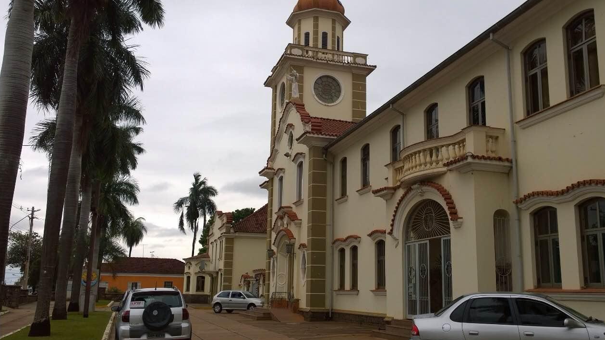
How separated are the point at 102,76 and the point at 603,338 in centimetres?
2051

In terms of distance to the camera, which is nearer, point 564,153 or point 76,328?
point 564,153

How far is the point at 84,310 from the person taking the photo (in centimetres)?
2775

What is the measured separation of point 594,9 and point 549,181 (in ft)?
12.6

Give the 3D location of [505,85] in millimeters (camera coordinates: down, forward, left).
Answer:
(-2150, 15290, -5177)

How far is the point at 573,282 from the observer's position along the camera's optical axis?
12595 millimetres

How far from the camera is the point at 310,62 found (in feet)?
108

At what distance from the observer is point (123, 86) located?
26.7 metres

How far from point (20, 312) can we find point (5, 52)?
90.5ft

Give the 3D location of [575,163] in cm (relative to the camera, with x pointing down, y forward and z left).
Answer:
(-14, 1275, -581)

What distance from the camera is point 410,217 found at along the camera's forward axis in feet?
60.9

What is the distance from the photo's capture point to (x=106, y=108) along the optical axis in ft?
83.6

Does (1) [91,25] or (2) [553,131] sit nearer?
(2) [553,131]

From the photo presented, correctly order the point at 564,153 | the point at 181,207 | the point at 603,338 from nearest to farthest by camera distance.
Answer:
the point at 603,338, the point at 564,153, the point at 181,207

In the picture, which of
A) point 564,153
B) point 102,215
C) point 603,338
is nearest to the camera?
point 603,338

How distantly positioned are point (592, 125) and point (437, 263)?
726 cm

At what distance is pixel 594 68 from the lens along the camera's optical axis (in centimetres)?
1253

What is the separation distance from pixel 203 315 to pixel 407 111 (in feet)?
65.2

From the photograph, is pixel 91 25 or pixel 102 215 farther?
pixel 102 215

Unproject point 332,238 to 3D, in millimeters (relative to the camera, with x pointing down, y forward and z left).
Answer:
(3046, 27278, -1343)

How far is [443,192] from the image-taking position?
15946mm

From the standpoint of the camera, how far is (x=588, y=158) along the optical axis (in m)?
12.4

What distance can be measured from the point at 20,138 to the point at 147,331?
16.2 feet
